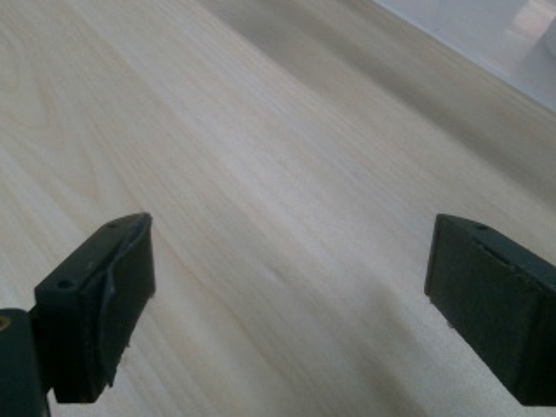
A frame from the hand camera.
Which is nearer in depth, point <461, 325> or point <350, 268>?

Point <461, 325> is in front.

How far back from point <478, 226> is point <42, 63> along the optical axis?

Roughly 3.2 inches farther from the camera.

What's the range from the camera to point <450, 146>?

I'd estimate 5.8 inches.

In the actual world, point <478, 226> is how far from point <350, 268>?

Straight line: 2.0 inches.

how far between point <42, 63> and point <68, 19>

Around 1.1 inches, point to point.

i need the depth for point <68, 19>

7.1 inches, roughly.

